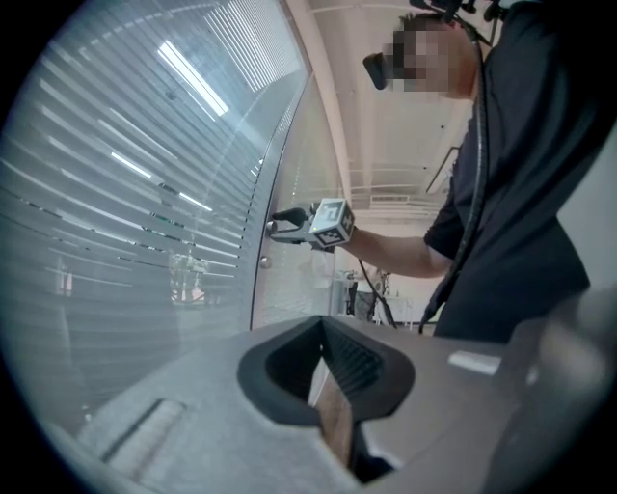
Which is nearer to the camera, would you say: the point at (355, 194) or the point at (354, 170)?
The point at (354, 170).
How far away does the point at (325, 266) sit from the point where this was shot (feet)?
3.6 feet.
Which is at a greater distance from the camera, the point at (304, 307) or the point at (366, 196)?
The point at (366, 196).
Give the 3D distance separating the point at (407, 207) and the point at (304, 307). Give it in feet.
11.3 feet.
